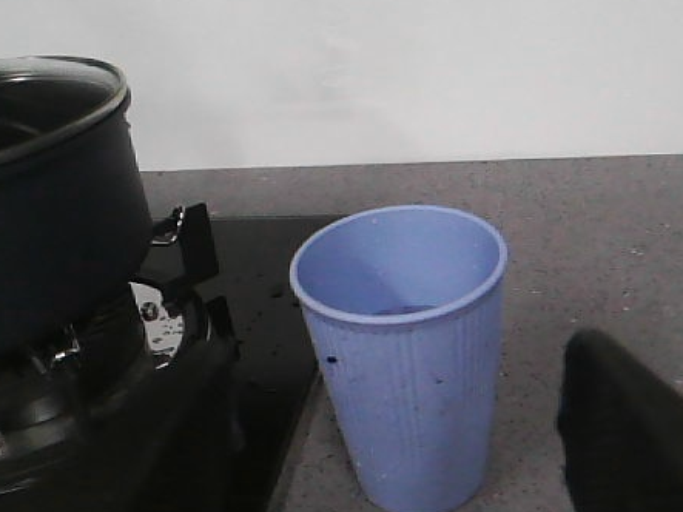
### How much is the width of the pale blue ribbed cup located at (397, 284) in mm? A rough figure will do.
Looks like 68 millimeters.

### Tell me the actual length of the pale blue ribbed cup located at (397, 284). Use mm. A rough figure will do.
Somewhere around 121 millimeters.

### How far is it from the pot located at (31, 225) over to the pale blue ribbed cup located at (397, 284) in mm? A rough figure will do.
I get 150 millimeters.

